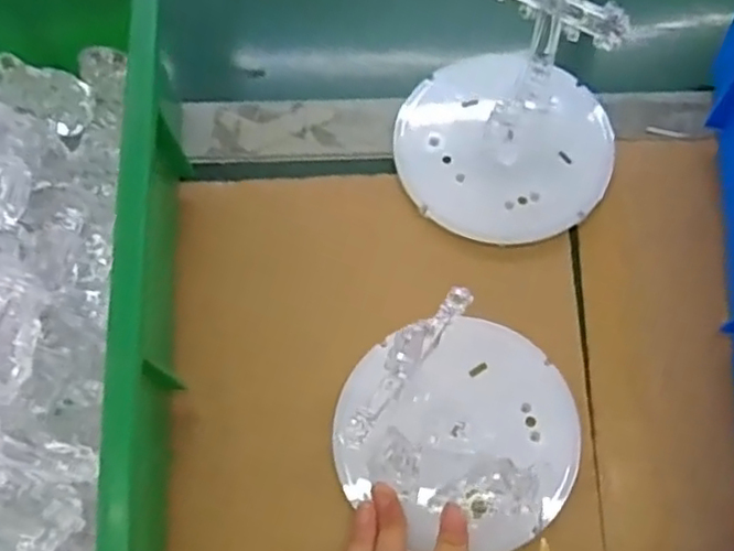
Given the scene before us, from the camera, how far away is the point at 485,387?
0.389 metres

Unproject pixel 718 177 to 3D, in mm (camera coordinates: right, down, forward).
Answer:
(217, -58, 437)

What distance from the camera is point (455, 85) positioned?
1.517ft

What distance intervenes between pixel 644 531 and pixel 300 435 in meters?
0.193

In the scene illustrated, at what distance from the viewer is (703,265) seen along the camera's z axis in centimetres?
41.2

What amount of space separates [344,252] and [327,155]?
7.7 centimetres

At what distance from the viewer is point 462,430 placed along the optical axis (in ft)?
1.205

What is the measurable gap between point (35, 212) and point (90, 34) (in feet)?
0.339

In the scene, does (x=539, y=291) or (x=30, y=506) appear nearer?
(x=30, y=506)

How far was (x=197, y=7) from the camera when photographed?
4.356 ft

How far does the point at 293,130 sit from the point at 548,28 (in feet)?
0.538

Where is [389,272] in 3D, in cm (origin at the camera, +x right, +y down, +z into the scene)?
(1.5, 0.1, 41.5)

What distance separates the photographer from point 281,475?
1.256 ft

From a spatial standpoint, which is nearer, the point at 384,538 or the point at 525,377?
the point at 384,538

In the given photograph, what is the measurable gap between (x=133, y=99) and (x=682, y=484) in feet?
1.133

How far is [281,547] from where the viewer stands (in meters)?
0.370

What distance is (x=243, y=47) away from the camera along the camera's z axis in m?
1.401

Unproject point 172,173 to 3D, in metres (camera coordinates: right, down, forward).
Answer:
(-0.106, -0.053, 0.428)

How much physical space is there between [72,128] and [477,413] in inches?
10.69

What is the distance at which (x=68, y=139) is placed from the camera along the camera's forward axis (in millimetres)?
426
